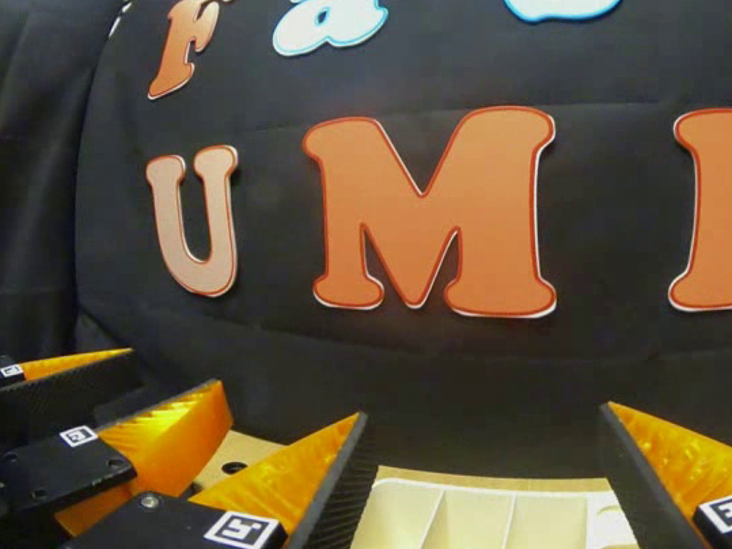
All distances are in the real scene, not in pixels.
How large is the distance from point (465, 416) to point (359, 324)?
0.227m

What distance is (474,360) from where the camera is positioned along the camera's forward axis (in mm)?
584

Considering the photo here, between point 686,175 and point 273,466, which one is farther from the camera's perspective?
point 686,175

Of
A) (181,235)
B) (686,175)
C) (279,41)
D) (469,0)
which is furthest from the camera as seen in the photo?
(181,235)

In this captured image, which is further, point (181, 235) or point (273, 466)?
point (181, 235)

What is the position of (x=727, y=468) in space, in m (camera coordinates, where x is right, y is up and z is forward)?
(0.086, -0.062, 0.072)

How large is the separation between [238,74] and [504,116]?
1.556ft

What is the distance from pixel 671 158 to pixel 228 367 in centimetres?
83.6

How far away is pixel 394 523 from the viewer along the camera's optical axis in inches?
17.79

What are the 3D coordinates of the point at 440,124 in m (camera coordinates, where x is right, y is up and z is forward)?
(0.090, 0.217, 0.522)

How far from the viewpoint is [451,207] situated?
0.530 meters

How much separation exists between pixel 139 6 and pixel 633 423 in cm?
123.1

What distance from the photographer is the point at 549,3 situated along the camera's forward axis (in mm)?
436

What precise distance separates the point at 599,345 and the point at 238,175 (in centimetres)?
61.4

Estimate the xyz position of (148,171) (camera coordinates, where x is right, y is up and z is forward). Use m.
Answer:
(-0.451, 0.213, 0.782)

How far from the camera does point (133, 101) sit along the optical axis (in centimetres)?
80.1

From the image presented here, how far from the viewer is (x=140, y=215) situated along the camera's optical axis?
32.44 inches

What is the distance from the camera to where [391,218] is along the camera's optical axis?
570mm

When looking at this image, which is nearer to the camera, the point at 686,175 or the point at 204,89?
the point at 686,175

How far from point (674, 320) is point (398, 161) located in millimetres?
433

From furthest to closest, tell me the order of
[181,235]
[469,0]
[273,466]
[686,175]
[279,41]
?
[181,235]
[279,41]
[469,0]
[686,175]
[273,466]

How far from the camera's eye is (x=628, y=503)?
0.093 m

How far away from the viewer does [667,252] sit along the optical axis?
1.422 ft
